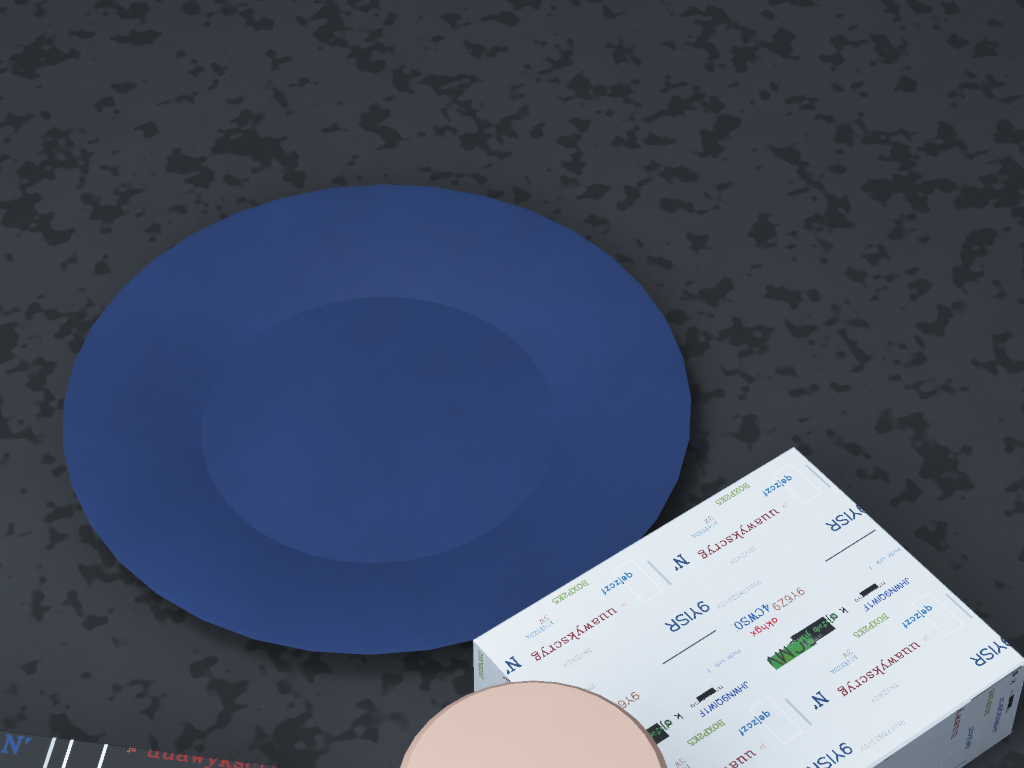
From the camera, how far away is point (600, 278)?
88.8 cm

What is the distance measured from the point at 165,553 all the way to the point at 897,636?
0.226 m

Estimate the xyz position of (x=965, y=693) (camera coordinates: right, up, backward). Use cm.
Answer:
(12.9, -8.8, -74.4)

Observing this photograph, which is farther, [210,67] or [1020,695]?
[210,67]

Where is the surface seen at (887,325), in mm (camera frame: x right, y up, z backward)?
(129, 20, -893)

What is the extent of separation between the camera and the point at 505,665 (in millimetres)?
751

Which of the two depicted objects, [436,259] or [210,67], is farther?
[210,67]

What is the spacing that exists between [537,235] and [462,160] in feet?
0.202

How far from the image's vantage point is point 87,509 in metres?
0.819

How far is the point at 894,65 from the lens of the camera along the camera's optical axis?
0.984 m

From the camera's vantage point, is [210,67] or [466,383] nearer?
[466,383]

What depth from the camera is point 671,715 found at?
0.739m

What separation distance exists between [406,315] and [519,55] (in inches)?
5.72

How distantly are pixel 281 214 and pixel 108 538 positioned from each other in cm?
15.2

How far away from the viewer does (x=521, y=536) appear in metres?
0.820

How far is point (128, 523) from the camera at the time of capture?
0.817 m

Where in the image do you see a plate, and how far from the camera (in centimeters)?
(375,417), 86.0 centimeters

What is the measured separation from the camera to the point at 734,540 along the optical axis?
2.564ft
